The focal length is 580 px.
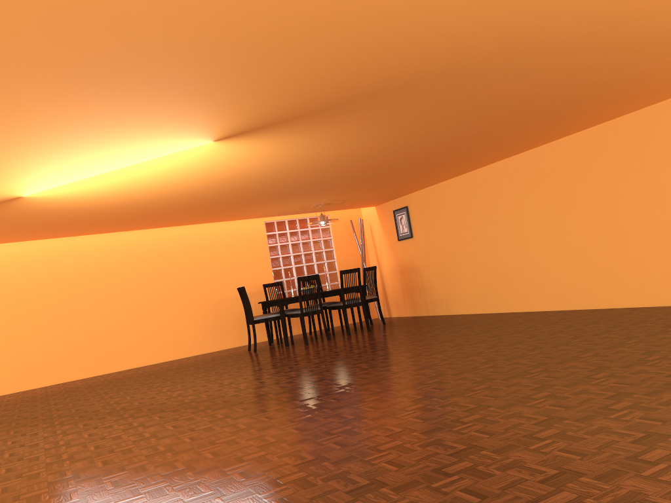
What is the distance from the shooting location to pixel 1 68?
2.29 m

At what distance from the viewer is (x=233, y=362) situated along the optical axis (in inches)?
245

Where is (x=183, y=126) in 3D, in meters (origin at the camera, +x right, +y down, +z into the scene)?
(-0.89, -0.73, 3.39)

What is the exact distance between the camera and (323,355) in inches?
219

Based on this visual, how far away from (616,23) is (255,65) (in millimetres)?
1810

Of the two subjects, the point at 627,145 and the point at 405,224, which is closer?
the point at 627,145

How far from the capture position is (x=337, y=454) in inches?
90.1

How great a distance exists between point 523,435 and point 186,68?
2063mm

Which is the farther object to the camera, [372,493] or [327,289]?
[327,289]

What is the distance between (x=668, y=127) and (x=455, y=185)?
108 inches

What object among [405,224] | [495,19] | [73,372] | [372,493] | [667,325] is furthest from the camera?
[405,224]

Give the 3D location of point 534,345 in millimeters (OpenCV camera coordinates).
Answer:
(1409, 666, 4117)

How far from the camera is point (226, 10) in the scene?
212 centimetres

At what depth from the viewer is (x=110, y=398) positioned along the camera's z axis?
16.4 feet

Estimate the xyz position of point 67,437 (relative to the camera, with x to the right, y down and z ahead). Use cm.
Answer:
(-164, 114, 357)

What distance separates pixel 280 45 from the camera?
250cm

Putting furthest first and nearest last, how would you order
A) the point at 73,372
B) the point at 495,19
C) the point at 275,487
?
the point at 73,372 → the point at 495,19 → the point at 275,487

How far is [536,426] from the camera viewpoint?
7.31 feet

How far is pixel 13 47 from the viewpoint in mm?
2135

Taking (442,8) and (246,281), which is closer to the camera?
(442,8)

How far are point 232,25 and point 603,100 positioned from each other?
3334 mm

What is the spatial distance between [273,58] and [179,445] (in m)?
1.91

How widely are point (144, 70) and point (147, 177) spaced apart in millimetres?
2105
